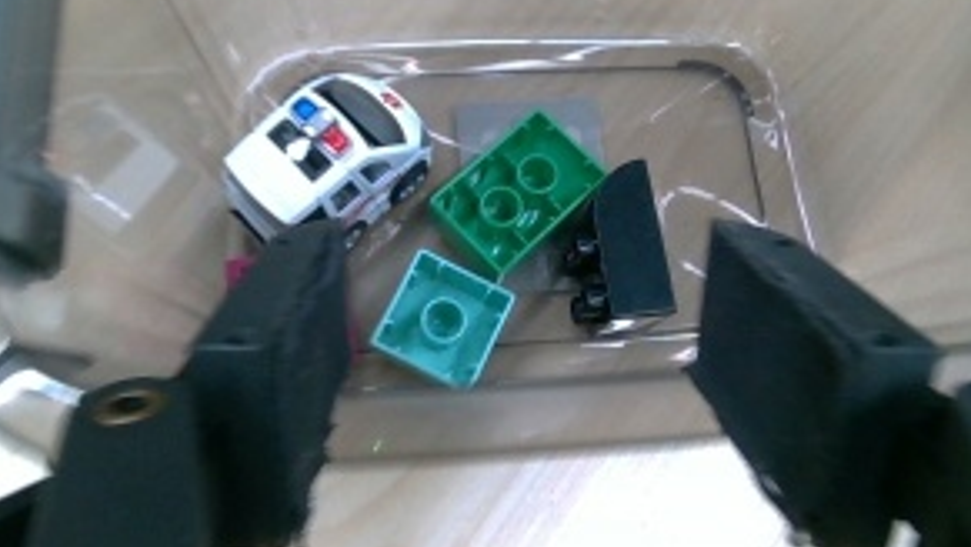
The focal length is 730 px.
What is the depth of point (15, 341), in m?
0.10
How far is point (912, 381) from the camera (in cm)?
7.1
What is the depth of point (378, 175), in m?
0.22
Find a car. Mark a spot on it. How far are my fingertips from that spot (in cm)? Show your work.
Where the fingertips would meet: pixel (525, 288), depth ≈ 11.4 cm
Car: pixel (328, 161), depth ≈ 20.7 cm
Forward = object depth - fingertip depth = 20.7 - 11.4 = 9.3 cm
Right of the fingertips ≈ -4.8 cm
Down from the fingertips ≈ -3.0 cm
Distance = √(forward² + right² + down²) = √(9.3² + (-4.8)² + (-3.0)²) = 10.9 cm
